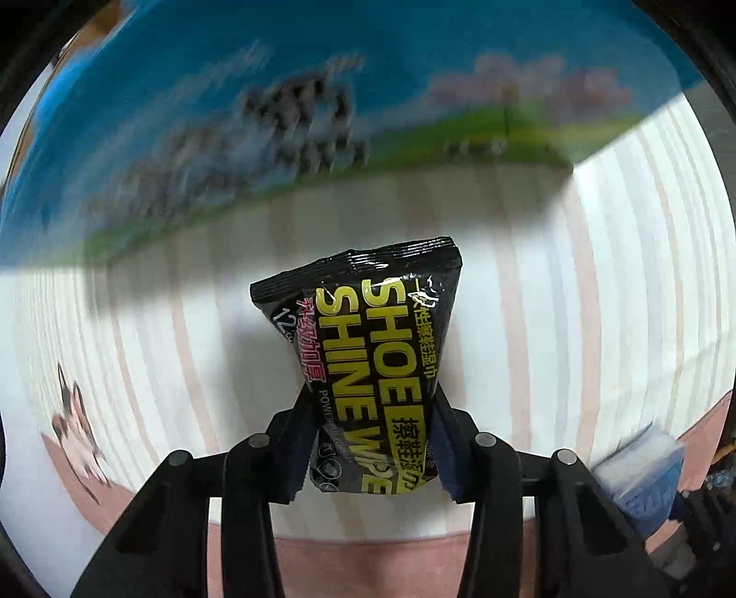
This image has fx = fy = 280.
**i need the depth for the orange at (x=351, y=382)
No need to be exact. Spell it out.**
no orange visible

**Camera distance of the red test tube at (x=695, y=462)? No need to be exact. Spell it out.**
not in frame

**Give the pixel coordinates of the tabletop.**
(x=598, y=276)

